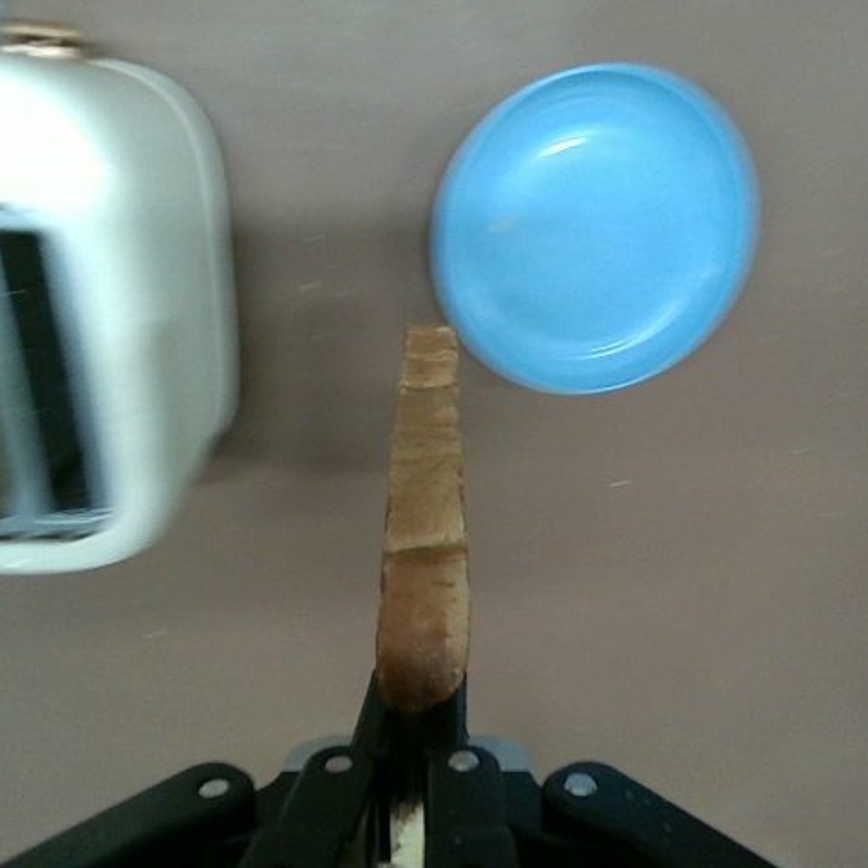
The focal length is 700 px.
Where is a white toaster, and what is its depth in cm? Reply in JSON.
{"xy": [55, 185], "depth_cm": 26.0}
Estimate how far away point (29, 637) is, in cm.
53.2
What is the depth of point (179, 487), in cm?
35.4
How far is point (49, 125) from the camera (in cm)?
25.3
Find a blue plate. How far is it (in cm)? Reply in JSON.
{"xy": [594, 221], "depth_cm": 44.0}
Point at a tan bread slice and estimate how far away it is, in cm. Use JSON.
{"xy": [422, 637], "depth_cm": 13.0}
